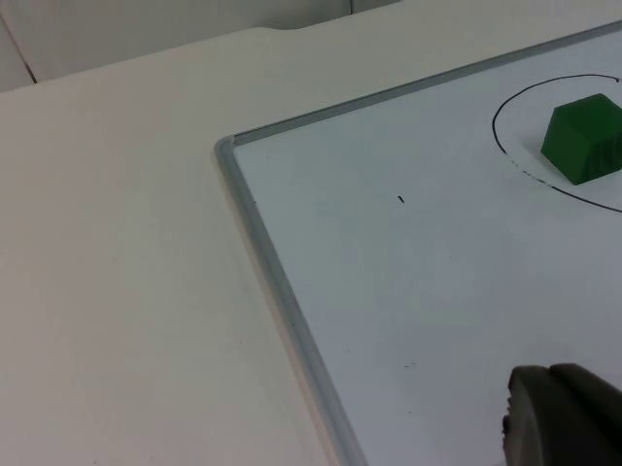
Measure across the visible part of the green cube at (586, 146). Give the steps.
Actual size ~ 6.8 cm
Edges: (571, 102), (597, 177)
Apparent size = sqrt((597 - 571)**2 + (177 - 102)**2) = 79 px
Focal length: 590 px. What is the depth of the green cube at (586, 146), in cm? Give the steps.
Distance = focal length * actual size / apparent size = 590 * 6.8 / 79 = 50.8 cm
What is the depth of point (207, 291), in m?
0.477
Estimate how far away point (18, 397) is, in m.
0.428
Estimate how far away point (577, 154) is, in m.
0.498
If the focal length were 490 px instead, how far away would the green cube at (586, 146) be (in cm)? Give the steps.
Distance = focal length * actual size / apparent size = 490 * 6.8 / 79 = 42.2 cm
